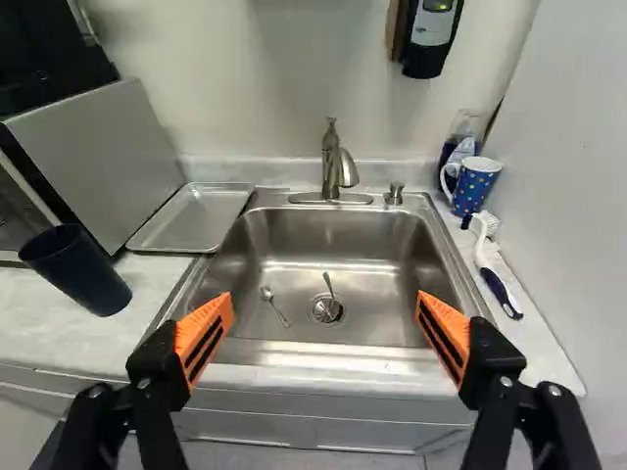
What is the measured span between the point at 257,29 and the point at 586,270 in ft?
2.60

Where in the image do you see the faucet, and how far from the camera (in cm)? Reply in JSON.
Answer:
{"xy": [339, 171], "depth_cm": 46.3}

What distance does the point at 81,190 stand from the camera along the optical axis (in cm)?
42.8

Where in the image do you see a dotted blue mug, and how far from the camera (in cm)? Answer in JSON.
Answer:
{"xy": [477, 186], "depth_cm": 56.1}

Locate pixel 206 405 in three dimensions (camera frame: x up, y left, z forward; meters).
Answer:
(-0.336, 0.241, 0.479)

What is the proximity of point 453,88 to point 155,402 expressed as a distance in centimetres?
78.1

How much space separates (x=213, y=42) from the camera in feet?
1.80

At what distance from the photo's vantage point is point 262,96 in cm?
62.7

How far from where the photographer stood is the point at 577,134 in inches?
14.19

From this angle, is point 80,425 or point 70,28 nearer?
point 80,425

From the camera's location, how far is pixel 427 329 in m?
0.16

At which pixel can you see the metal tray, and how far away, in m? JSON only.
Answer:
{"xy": [197, 217], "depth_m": 0.655}

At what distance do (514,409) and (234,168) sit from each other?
80.1cm

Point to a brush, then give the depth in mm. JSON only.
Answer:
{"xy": [496, 275], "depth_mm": 455}

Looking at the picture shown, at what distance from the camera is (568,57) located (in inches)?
14.64

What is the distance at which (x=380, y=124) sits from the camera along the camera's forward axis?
66.3cm

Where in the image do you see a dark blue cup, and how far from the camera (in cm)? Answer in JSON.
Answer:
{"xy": [76, 270], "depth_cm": 36.1}

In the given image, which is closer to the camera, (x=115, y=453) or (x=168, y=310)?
(x=115, y=453)

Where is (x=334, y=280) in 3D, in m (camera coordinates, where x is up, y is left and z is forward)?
(-0.116, -0.040, 0.748)

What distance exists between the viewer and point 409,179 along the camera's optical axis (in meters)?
0.74

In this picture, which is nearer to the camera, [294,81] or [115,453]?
[115,453]

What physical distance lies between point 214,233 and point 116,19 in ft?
1.79
